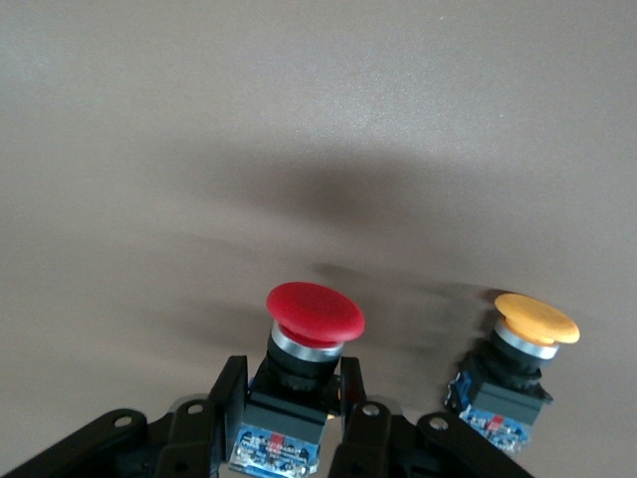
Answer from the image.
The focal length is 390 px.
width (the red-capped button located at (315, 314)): 0.04 meters
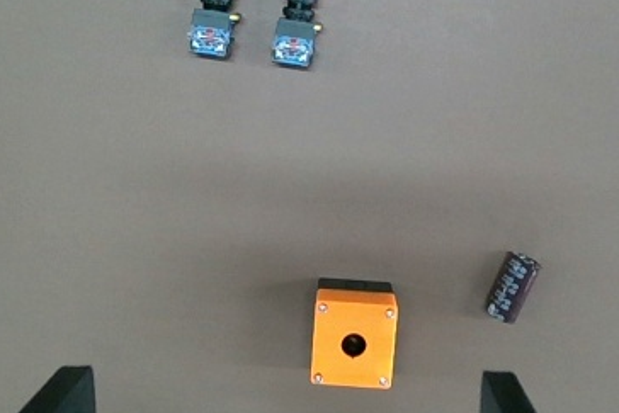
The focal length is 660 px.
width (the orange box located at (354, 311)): 0.07 meters
